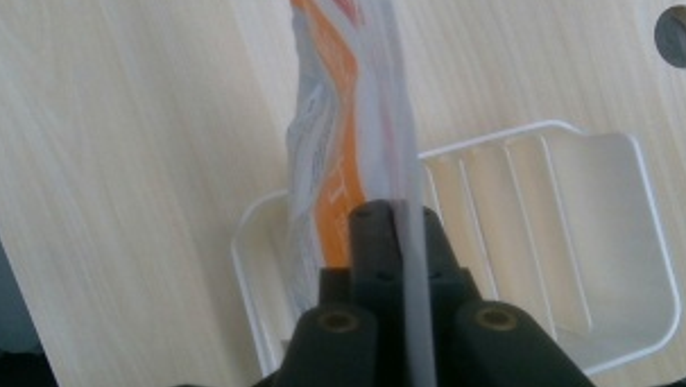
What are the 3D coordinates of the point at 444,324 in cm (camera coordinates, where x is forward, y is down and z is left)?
(7.9, 2.1, -1.6)

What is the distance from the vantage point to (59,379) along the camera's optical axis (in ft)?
1.04

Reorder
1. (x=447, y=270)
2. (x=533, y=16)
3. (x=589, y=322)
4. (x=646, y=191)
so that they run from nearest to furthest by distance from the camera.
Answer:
1. (x=447, y=270)
2. (x=646, y=191)
3. (x=589, y=322)
4. (x=533, y=16)

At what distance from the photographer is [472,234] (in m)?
0.30

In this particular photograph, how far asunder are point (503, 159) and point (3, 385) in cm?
47.6

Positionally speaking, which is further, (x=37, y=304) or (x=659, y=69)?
(x=659, y=69)

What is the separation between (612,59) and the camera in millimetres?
384

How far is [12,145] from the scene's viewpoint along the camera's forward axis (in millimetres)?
317

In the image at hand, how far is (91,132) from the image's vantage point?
0.32 metres

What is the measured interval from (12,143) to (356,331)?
331 mm

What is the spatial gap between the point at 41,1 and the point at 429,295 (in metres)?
0.35

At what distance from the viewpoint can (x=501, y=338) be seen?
2.68 inches

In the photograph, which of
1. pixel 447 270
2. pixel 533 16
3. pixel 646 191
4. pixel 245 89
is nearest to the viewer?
pixel 447 270

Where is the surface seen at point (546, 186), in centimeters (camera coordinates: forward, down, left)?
(30.4, -0.4, -12.6)

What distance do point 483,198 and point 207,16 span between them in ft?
0.72

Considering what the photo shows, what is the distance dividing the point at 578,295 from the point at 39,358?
18.18 inches

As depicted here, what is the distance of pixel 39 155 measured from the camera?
319 millimetres

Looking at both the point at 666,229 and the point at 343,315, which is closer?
the point at 343,315

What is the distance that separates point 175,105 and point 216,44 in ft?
0.17

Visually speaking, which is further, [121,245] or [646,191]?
[121,245]

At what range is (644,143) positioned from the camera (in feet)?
1.27

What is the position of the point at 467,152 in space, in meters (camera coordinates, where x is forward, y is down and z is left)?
(0.305, -0.025, -0.077)

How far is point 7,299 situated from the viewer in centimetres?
37.0
